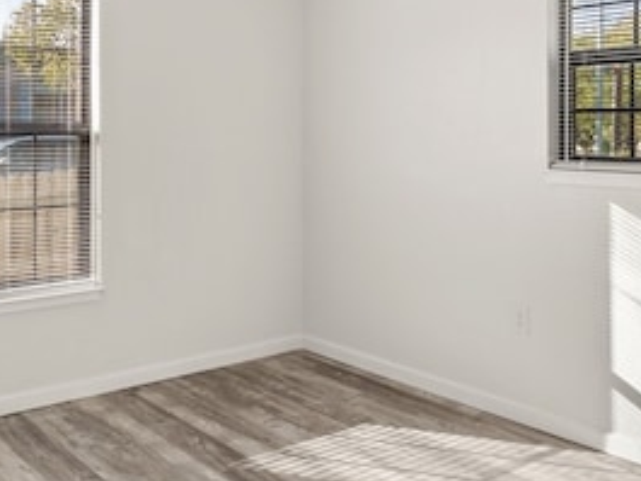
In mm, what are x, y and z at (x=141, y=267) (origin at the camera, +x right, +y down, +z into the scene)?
(-946, 145, 4183)

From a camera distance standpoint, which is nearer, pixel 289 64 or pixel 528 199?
pixel 528 199

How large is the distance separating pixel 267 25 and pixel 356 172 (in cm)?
101

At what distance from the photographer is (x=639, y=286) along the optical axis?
3561mm

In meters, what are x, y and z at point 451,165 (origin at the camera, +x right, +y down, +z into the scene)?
(0.63, -0.38, 4.16)

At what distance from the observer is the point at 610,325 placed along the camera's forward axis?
3.67m

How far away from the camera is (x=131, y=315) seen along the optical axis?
4.17 meters

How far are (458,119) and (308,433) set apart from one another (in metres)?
1.67

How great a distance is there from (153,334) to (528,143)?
2101mm

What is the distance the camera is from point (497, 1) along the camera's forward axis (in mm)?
3874

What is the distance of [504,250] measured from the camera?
4.00 m

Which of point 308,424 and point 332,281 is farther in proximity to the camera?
point 332,281

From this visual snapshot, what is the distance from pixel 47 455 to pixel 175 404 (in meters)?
0.80

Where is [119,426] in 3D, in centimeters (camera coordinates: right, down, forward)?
(-91, 84, 363)

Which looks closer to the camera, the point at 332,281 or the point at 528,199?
the point at 528,199

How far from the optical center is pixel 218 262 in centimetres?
455

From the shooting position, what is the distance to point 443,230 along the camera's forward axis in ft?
13.9

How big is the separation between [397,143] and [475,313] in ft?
3.09

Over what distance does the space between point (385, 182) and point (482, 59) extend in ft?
2.82

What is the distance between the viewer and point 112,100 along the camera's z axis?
155 inches

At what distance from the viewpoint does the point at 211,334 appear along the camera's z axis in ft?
15.0
